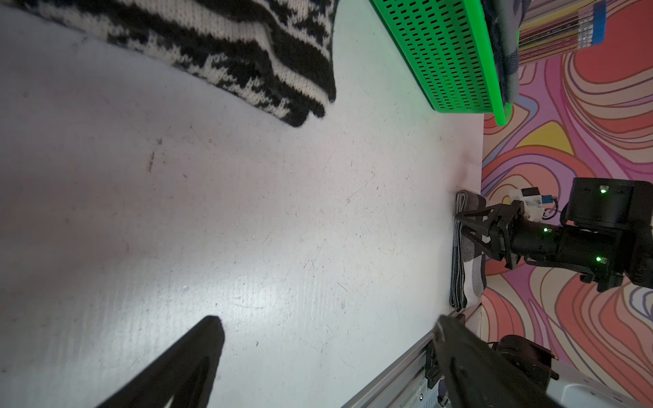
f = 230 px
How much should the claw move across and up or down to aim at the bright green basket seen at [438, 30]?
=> 0.119 m right, 0.130 m up
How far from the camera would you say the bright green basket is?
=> Roughly 0.241 m
